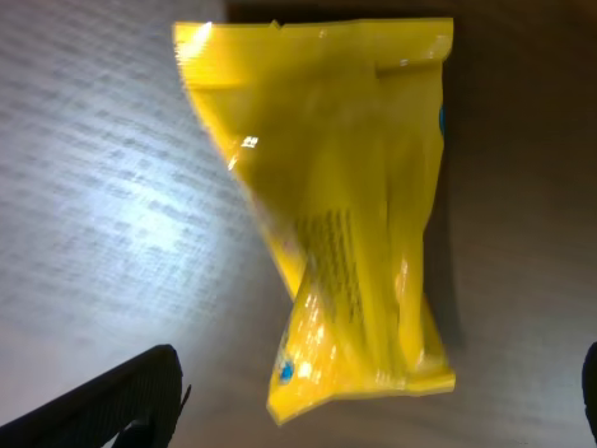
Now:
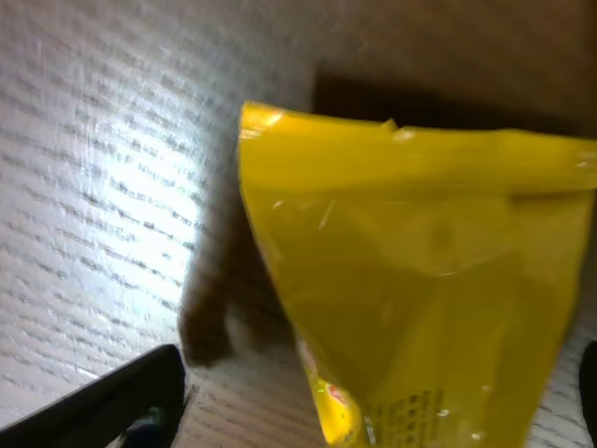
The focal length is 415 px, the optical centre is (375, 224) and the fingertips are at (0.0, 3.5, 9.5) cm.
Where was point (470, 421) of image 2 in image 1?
[375, 233]
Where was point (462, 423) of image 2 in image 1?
[369, 232]
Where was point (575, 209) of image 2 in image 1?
[433, 78]
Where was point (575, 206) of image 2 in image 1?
[433, 76]
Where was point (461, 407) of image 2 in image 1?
[365, 220]
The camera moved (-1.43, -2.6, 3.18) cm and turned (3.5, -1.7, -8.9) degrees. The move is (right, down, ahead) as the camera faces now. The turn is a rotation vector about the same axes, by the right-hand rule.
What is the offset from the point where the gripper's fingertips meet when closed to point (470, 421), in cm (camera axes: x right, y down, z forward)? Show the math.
In image 1: (375, 233)
Lens distortion: small
With the camera's turn undone = (375, 233) rotated by (-3.5, 1.7, 8.9) degrees = (384, 259)
Disparity in y = 259 - 421 = -162 px
Pixels from centre = 259 - 224 = 35 px
Depth = (focal length * move down - pixels from centre * move ahead) / disparity = (415 * (-2.6) - 35 * 3.18) / (-162) = (-1079 - 111.3) / (-162) = -1190.3 / (-162) = 7.3 cm
Right of the camera = (x - centre x) * depth / focal length = (470 - 375) * 7.3 / 415 = 1.7 cm
Down from the camera = (y - centre y) * depth / focal length = (421 - 224) * 7.3 / 415 = 3.5 cm
From the fingertips = (right, down, depth) - fingertips = (1.7, 3.5, 7.3) - (0.0, 3.5, 9.5) = (1.7, 0.0, -2.2) cm
Between the fingers? yes
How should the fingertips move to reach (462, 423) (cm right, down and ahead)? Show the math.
In image 1: (369, 232)
Lens distortion: small
With the camera's turn undone = (369, 232) rotated by (-3.5, 1.7, 8.9) degrees = (378, 257)
Disparity in y = 257 - 423 = -166 px
Pixels from centre = 257 - 224 = 33 px
Depth = (focal length * move down - pixels from centre * move ahead) / disparity = (415 * (-2.6) - 33 * 3.18) / (-166) = (-1079 - 104.94) / (-166) = -1183.94 / (-166) = 7.1 cm
Right of the camera = (x - centre x) * depth / focal length = (462 - 375) * 7.1 / 415 = 1.5 cm
Down from the camera = (y - centre y) * depth / focal length = (423 - 224) * 7.1 / 415 = 3.4 cm
From the fingertips = (right, down, depth) - fingertips = (1.5, 3.4, 7.1) - (0.0, 3.5, 9.5) = (1.5, -0.1, -2.4) cm
Between the fingers? maybe
